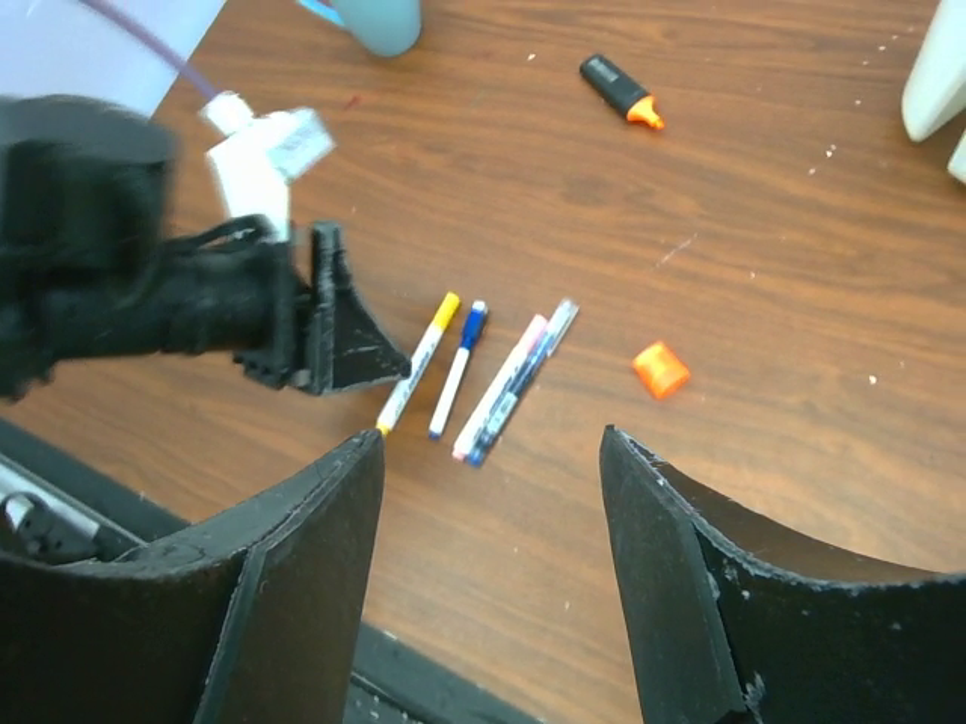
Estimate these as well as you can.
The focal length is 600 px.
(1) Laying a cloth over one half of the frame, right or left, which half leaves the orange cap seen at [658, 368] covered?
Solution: right
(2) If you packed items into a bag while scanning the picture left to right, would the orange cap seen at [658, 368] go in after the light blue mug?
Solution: yes
